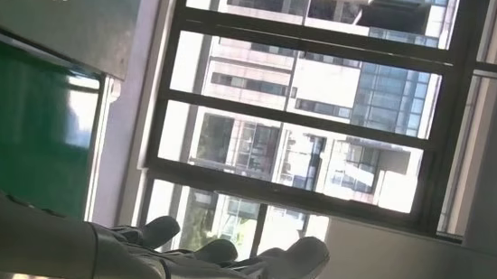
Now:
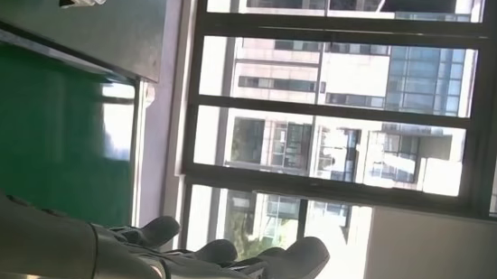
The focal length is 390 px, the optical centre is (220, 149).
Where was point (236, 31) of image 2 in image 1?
[213, 29]
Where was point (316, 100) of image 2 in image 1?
[286, 105]
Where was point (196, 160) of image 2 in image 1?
[160, 154]
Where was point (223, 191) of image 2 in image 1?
[185, 187]
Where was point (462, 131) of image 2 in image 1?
[419, 151]
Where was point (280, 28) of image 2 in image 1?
[257, 31]
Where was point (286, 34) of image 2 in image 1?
[262, 38]
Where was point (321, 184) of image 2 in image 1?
[282, 190]
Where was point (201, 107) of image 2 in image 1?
[170, 103]
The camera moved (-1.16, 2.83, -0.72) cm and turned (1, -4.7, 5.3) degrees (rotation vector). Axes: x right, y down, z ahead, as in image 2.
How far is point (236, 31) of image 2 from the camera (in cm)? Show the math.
Same point in image 1: (213, 29)
Lens distortion: small
Corrected for the turn = (213, 29) rotated by (-1, 4.7, -5.3) degrees = (234, 36)
Disparity in y = 36 - 31 = 5 px, too small to triangulate
Estimated depth ≈ 261.1 cm
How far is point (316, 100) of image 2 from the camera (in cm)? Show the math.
Same point in image 1: (286, 105)
Lens distortion: small
Corrected for the turn = (286, 105) rotated by (-1, 4.7, -5.3) degrees = (315, 104)
Disparity in y = 104 - 100 = 4 px, too small to triangulate
Estimated depth ≈ 243.9 cm
